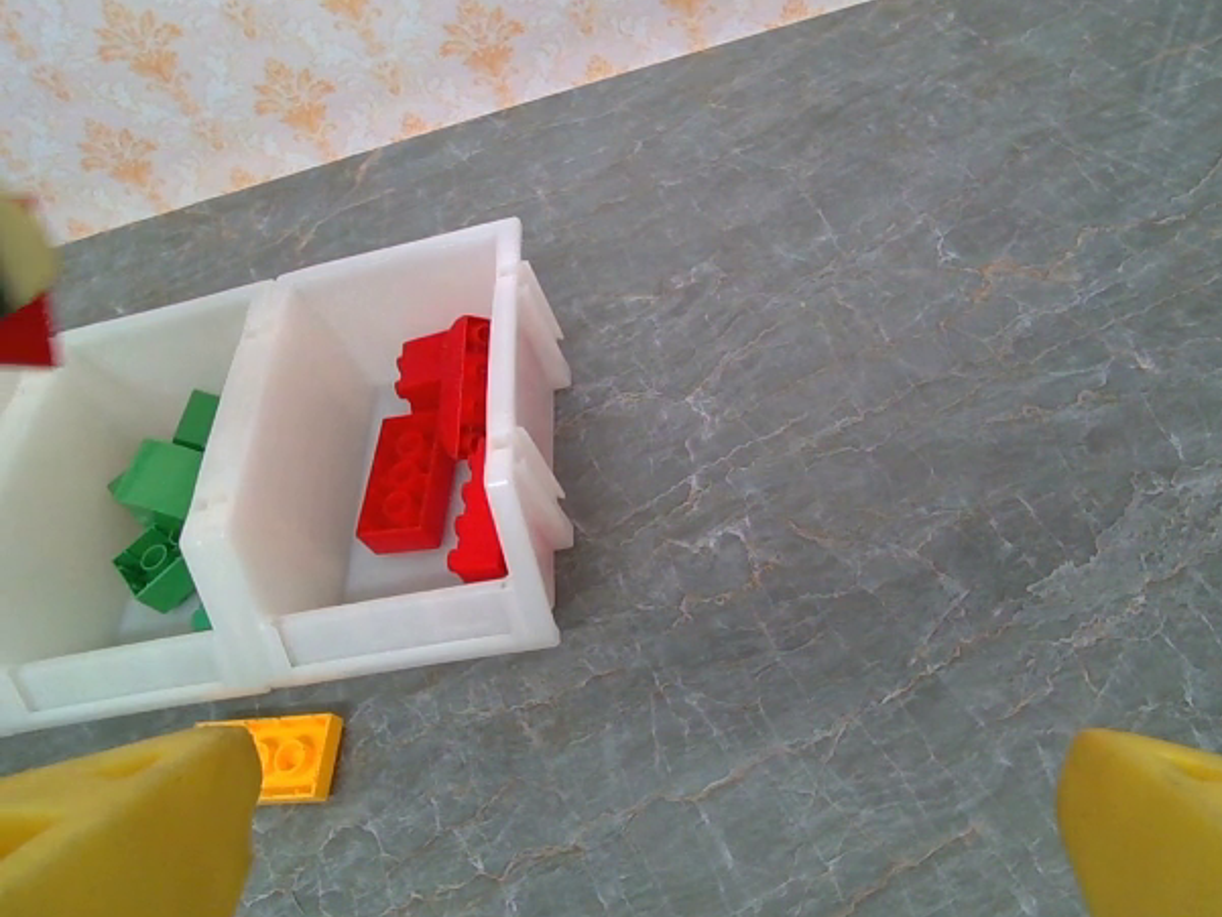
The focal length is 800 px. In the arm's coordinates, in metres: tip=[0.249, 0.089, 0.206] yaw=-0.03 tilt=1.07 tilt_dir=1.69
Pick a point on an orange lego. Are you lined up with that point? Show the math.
Orange lego: at (295, 745)
Where the gripper would land if lowered straight down: (827, 914)
Offset right in the picture: about -0.198 m
Offset up in the picture: about 0.061 m
Picture right, in the arm's axes = (cos(yaw), sin(yaw)) = (cos(-0.03), sin(-0.03)) = (1.000, -0.030)
Picture up, in the arm's axes = (-sin(yaw), cos(yaw)) = (0.030, 1.000)
Move = offset right * picture right + offset up * picture up = -0.198 * (1.000, -0.030) + 0.061 * (0.030, 1.000) = (-0.196, 0.067) m
New position = tip + move = (0.249, 0.089) + (-0.196, 0.067) = (0.053, 0.156) m
Length of the move = sqrt((-0.196)^2 + 0.067^2) = 0.207 m
Lined up (within 0.02 m)? 0.207 >= 0.02, so no
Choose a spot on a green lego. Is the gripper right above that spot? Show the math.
Green lego: at (151, 566)
Where the gripper would land if lowered straight down: (827, 914)
Offset right in the picture: about -0.291 m
Offset up in the picture: about 0.145 m
Picture right, in the arm's axes = (cos(yaw), sin(yaw)) = (cos(-0.03), sin(-0.03)) = (1.000, -0.030)
Picture up, in the arm's axes = (-sin(yaw), cos(yaw)) = (0.030, 1.000)
Move = offset right * picture right + offset up * picture up = -0.291 * (1.000, -0.030) + 0.145 * (0.030, 1.000) = (-0.287, 0.154) m
New position = tip + move = (0.249, 0.089) + (-0.287, 0.154) = (-0.038, 0.243) m
Length of the move = sqrt((-0.287)^2 + 0.154^2) = 0.326 m
Lined up (within 0.02 m)? 0.326 >= 0.02, so no
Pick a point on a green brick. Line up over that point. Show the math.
Green brick: at (188, 425)
Where the gripper would land if lowered straight down: (827, 914)
Offset right in the picture: about -0.290 m
Offset up in the picture: about 0.218 m
Picture right, in the arm's axes = (cos(yaw), sin(yaw)) = (cos(-0.03), sin(-0.03)) = (1.000, -0.030)
Picture up, in the arm's axes = (-sin(yaw), cos(yaw)) = (0.030, 1.000)
Move = offset right * picture right + offset up * picture up = -0.290 * (1.000, -0.030) + 0.218 * (0.030, 1.000) = (-0.283, 0.227) m
New position = tip + move = (0.249, 0.089) + (-0.283, 0.227) = (-0.034, 0.316) m
Length of the move = sqrt((-0.283)^2 + 0.227^2) = 0.363 m
Lined up to begin with (within 0.02 m)? 0.363 >= 0.02, so no
